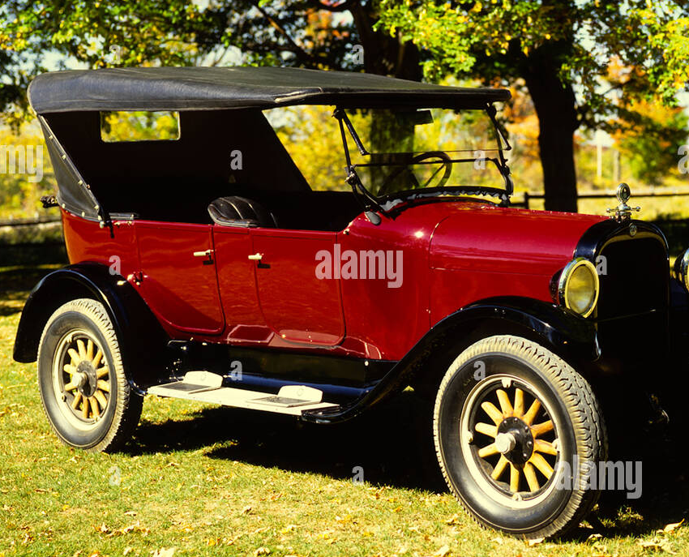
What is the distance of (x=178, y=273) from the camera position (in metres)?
7.07

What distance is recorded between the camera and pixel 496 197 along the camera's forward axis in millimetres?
6787

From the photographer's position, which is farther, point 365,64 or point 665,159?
point 665,159

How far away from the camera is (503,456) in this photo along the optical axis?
533cm

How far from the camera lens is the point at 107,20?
15404 millimetres

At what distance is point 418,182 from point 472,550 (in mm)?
2381

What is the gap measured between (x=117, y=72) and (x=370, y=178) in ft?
6.97

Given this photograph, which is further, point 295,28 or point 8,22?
point 295,28

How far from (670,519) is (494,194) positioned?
2.32 meters

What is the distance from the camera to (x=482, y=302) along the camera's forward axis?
544cm

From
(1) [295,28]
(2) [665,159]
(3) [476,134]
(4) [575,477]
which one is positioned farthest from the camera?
(2) [665,159]

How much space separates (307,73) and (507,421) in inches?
128

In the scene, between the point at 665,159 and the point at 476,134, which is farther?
the point at 665,159

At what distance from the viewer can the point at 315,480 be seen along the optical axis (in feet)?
21.4

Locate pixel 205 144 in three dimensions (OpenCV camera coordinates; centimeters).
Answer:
(-107, -103, 836)

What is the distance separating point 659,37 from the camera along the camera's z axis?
1219 cm

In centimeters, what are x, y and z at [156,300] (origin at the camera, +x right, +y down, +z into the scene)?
(-126, 15, 727)

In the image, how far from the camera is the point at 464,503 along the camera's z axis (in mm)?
5478

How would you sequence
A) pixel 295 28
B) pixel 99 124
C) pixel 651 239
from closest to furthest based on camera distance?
pixel 651 239 → pixel 99 124 → pixel 295 28

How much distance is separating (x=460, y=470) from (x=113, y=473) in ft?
7.94

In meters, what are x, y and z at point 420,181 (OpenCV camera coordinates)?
(0.47, -0.60, 6.62)

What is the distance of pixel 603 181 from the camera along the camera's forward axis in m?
76.3

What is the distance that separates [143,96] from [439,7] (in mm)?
7159
